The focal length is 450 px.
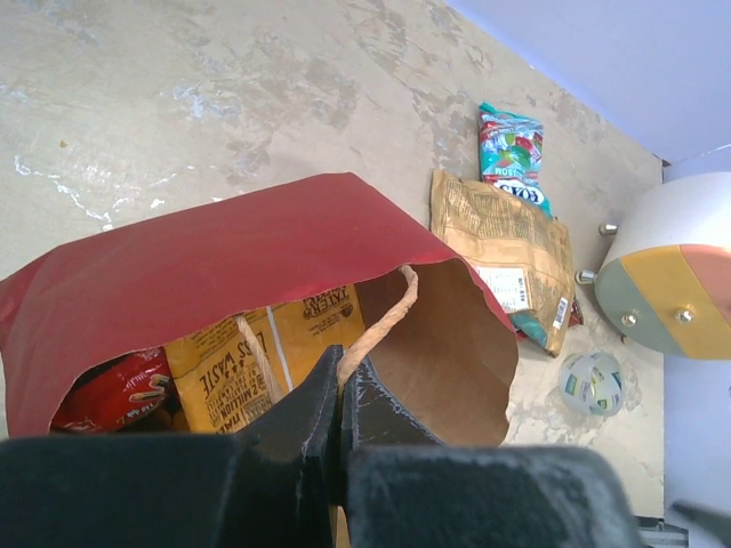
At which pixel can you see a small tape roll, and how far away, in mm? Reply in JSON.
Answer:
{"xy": [592, 381], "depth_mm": 653}

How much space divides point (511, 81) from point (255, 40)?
430 millimetres

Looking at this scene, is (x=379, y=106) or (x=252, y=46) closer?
(x=252, y=46)

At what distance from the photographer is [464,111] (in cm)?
66.0

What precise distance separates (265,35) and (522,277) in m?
0.43

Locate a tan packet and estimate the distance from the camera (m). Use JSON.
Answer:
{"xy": [508, 240], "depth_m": 0.591}

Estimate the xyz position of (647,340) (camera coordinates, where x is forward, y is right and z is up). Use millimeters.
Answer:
(708, 444, -101)

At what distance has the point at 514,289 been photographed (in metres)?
0.56

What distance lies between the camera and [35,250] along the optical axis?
1.223 feet

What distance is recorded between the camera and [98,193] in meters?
0.40

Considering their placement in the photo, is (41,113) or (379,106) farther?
(379,106)

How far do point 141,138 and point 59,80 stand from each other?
8.0 cm

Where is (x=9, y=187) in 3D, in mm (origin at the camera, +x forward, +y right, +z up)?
(370, -304, 76)

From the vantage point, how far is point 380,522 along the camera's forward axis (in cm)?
2.9

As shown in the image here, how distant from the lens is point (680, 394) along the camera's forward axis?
821mm

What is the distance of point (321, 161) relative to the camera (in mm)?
525

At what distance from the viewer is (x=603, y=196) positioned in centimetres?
80.9

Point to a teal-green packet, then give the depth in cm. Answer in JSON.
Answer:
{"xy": [535, 329], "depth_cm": 58.3}

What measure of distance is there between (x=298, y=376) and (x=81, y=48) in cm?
37.0

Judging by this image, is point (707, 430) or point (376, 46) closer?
point (376, 46)
